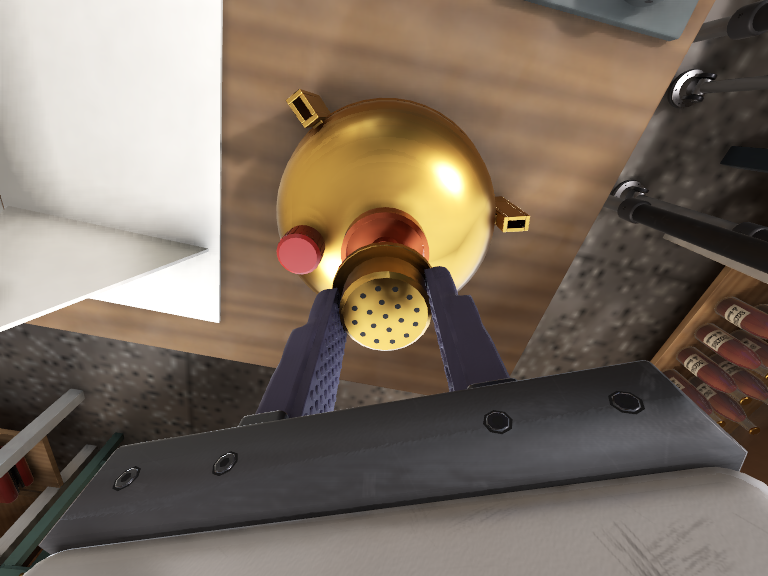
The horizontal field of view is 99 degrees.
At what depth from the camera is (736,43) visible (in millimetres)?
903

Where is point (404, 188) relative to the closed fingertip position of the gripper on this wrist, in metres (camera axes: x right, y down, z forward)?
(0.013, -0.068, 0.057)

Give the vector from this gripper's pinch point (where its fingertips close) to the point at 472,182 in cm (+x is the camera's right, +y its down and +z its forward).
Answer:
(5.9, -7.5, 6.7)

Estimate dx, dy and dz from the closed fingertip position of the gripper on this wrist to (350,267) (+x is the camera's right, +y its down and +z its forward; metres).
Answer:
(-0.016, -0.013, -0.004)

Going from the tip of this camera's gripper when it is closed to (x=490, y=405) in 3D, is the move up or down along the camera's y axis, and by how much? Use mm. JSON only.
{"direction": "down", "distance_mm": 17}

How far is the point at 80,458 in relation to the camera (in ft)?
5.339

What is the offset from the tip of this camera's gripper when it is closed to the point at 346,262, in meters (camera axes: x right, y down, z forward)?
(-0.017, -0.016, -0.005)

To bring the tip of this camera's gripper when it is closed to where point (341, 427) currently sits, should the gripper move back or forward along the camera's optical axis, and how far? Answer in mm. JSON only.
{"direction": "back", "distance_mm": 90}

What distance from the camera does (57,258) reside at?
0.802 ft

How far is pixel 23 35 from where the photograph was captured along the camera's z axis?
237 mm

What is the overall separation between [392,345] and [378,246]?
0.146 feet

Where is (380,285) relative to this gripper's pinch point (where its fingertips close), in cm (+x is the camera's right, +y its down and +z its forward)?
(-0.2, -0.5, -2.0)

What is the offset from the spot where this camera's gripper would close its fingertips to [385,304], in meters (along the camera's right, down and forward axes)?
(0.000, 0.003, -0.016)

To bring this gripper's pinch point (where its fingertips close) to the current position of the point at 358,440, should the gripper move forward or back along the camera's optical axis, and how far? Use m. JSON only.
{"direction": "back", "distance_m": 0.094}

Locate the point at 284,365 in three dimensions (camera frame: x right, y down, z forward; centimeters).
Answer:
(-3.2, 2.5, 10.6)

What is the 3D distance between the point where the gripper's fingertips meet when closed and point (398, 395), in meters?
1.460

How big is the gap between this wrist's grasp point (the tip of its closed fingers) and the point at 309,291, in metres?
0.201

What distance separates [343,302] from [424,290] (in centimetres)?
3.4

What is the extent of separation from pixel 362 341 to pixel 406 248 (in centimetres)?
4.6

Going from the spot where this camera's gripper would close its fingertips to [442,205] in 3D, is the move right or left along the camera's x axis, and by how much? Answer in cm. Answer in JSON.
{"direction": "right", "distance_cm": 3.8}
